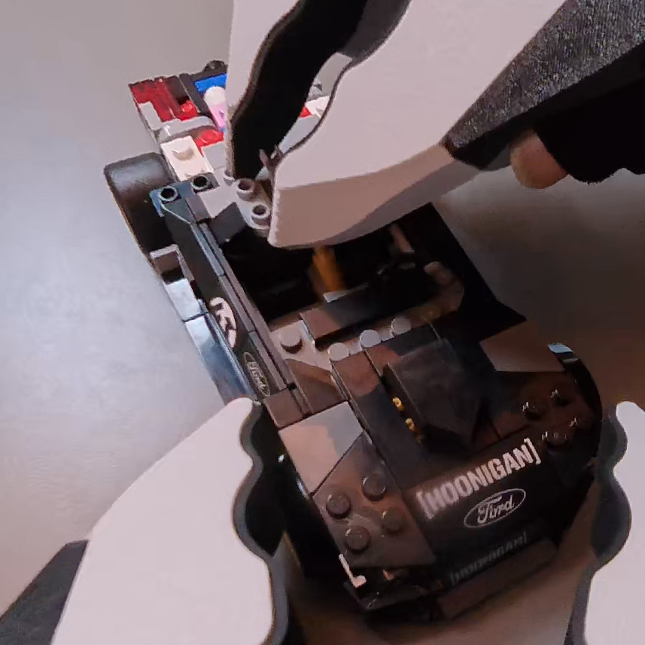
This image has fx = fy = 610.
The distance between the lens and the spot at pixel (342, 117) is 0.127 meters.
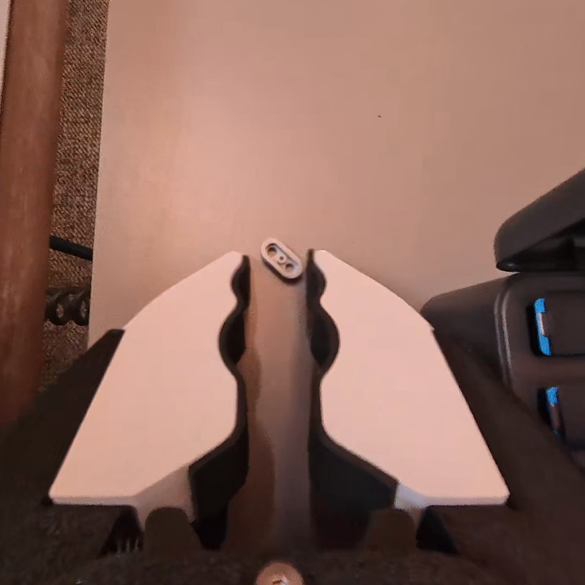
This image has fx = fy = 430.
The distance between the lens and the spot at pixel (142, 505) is 0.063 meters.
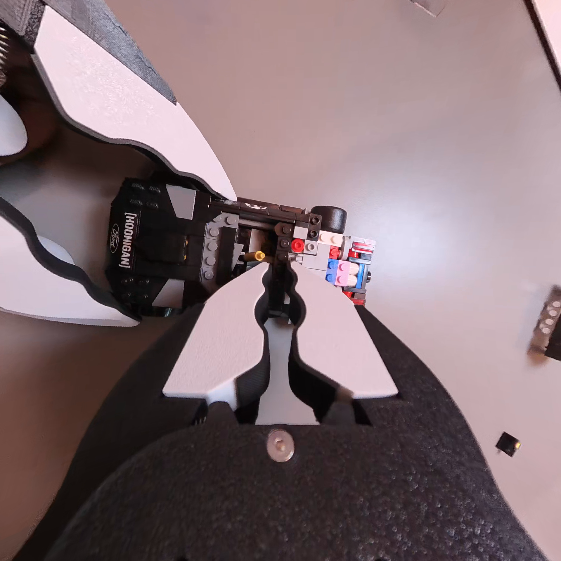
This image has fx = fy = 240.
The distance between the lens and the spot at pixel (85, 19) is 0.074 meters.
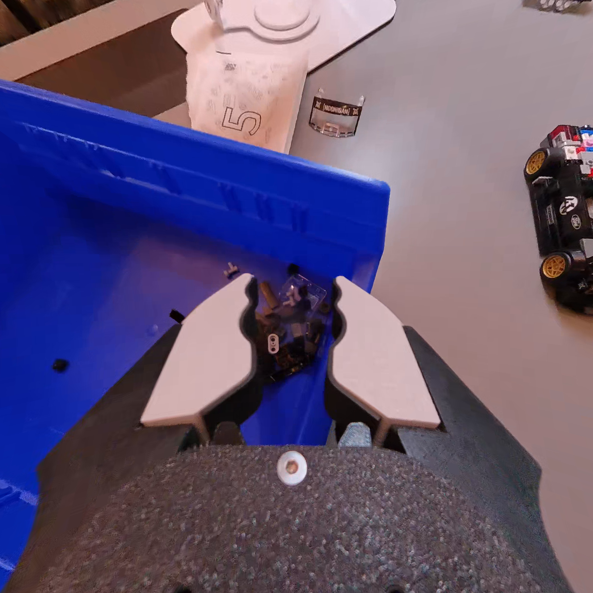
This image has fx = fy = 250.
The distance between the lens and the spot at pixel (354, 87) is 0.262 meters.
